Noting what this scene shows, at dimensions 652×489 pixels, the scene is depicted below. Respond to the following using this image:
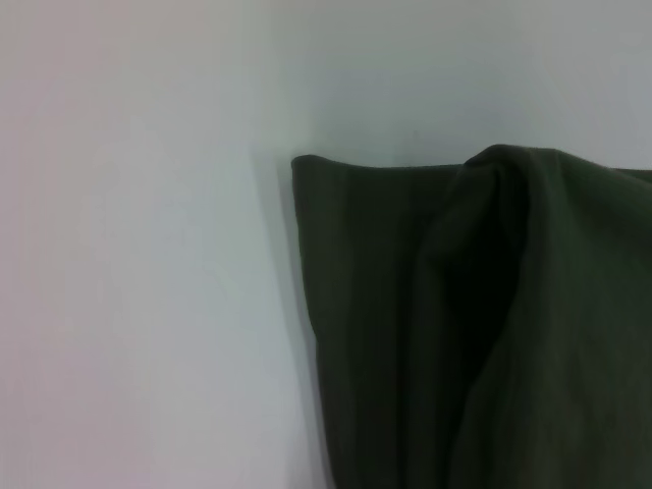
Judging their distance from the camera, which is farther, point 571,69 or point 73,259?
point 571,69

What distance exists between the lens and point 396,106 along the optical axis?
0.833 ft

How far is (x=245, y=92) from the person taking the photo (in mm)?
228

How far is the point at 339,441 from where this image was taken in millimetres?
204

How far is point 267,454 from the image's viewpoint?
194mm

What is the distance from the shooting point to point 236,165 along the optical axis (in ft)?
0.714

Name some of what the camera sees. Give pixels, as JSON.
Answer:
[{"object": "shirt", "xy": [479, 336]}]

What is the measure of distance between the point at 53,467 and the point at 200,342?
5.2cm

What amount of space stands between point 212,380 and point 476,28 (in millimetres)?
198

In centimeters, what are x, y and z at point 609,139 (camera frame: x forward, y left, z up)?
(29.9, -13.9, 5.2)

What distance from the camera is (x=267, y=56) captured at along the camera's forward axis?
0.775ft

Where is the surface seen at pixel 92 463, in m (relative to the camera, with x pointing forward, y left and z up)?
(0.174, 0.063, -0.060)

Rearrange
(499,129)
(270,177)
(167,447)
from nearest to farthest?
(167,447)
(270,177)
(499,129)

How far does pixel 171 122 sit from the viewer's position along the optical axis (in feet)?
0.697

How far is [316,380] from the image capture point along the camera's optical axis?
8.19 inches

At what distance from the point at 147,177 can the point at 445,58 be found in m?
0.144

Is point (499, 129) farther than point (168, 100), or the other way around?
point (499, 129)

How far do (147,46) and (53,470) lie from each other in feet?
0.458
